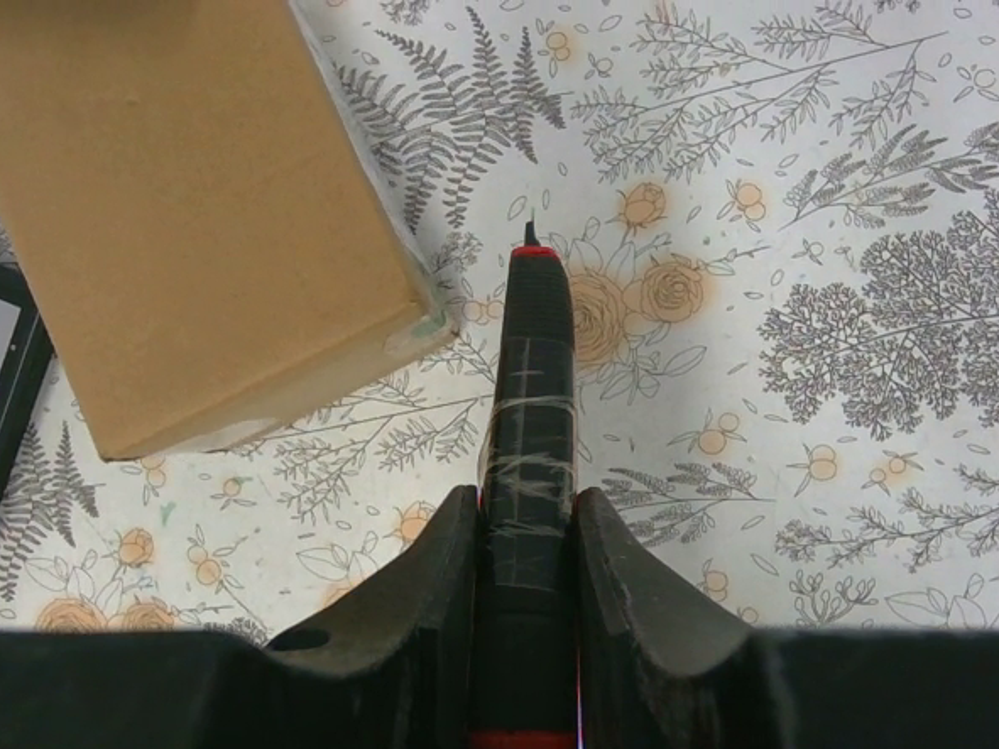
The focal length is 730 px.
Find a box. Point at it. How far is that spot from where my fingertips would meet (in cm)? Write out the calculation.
Where the fingertips would meet: at (528, 504), depth ≈ 14.9 cm
Box: at (218, 257), depth ≈ 23.4 cm
Forward = object depth − fingertip depth = 23.4 − 14.9 = 8.5 cm
Right of the fingertips ≈ -10.0 cm
Down from the fingertips ≈ -6.8 cm
Straight-line distance = √(forward² + right² + down²) = √(8.5² + (-10.0)² + (-6.8)²) = 14.8 cm
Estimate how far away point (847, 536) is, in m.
0.31
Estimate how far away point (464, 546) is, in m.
0.11
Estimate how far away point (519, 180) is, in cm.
32.6
